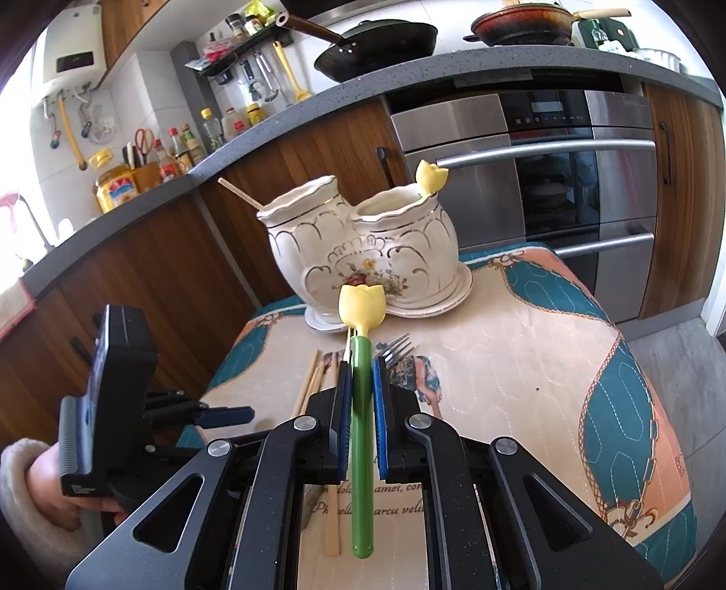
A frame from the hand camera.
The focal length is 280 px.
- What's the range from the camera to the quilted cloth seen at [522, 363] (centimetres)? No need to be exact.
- Around 19cm
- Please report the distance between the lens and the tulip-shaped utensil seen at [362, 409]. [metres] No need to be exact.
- Around 0.11m
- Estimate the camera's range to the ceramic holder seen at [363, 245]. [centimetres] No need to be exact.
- Around 23cm
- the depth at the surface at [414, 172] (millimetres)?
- Around 465mm
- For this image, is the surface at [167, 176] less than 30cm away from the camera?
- No
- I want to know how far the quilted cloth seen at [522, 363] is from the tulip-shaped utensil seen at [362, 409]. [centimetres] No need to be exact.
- Around 14cm
